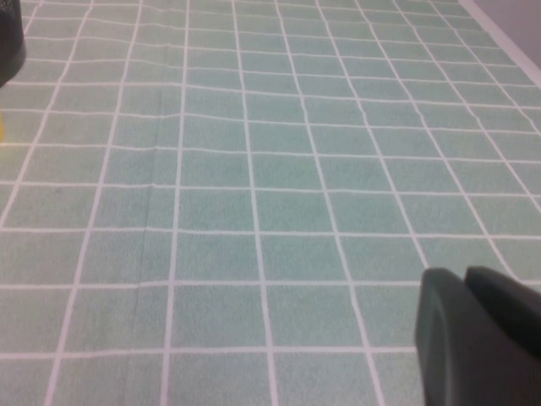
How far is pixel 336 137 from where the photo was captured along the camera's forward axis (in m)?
0.408

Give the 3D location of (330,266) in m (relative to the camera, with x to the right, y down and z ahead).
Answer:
(0.037, 0.031, 0.304)

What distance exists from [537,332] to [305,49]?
1.559ft

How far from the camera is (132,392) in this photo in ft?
0.773

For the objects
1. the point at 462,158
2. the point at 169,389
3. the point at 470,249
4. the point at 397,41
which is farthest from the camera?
the point at 397,41

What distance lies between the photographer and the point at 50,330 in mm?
256

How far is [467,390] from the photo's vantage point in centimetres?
6.8

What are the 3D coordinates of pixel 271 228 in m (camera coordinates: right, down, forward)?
(0.002, 0.009, 0.324)

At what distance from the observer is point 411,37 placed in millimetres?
570

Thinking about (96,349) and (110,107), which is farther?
(110,107)

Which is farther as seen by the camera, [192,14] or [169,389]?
[192,14]

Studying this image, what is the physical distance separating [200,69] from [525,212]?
29.6cm

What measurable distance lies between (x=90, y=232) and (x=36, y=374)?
0.094 m

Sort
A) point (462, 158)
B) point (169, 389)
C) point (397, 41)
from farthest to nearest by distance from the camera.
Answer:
point (397, 41) → point (462, 158) → point (169, 389)

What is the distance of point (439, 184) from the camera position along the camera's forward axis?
0.374 metres

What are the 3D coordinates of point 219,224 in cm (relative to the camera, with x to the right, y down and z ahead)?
(-3.1, 0.7, 32.3)

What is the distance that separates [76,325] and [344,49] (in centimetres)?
39.4

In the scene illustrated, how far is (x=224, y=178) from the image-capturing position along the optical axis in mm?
358

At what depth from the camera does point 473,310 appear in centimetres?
9.4

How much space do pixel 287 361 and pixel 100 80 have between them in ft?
1.001

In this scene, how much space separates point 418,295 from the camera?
29.3 cm

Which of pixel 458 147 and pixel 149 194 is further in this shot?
pixel 458 147

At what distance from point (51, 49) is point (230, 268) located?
1.019 feet
